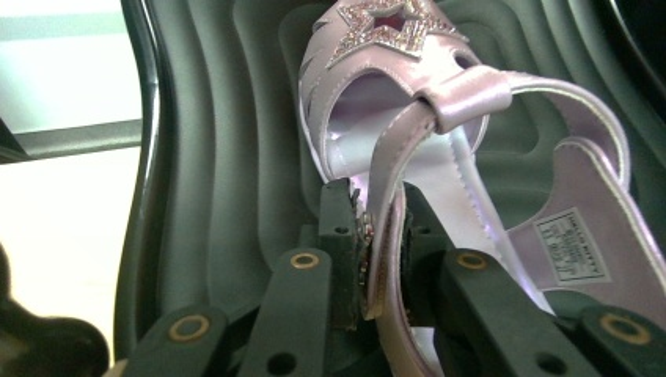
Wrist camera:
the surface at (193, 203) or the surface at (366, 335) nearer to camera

The surface at (366, 335).

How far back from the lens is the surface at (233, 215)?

5.4in.

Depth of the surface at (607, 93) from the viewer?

7.2in.

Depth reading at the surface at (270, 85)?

6.3in.

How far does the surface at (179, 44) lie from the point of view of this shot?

6.3in.

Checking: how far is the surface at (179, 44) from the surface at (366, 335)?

6.0in.

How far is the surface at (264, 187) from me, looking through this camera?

5.6in.

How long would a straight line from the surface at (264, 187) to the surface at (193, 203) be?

1.1in.

